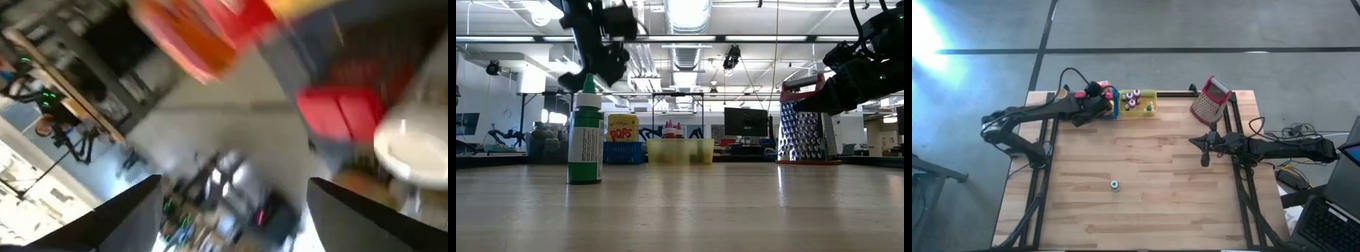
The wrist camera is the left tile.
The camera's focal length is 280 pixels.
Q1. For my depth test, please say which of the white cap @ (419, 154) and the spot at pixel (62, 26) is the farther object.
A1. The spot at pixel (62, 26).

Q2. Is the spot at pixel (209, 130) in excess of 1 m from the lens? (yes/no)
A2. Yes.

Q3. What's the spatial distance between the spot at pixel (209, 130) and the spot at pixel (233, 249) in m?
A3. 1.38 m.

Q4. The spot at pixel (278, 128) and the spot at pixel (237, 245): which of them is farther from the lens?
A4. The spot at pixel (237, 245).

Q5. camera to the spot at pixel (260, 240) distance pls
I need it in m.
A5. 3.16 m.

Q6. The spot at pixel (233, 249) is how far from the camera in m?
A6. 3.12 m.

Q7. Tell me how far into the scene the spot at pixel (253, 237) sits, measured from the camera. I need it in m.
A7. 3.15 m.

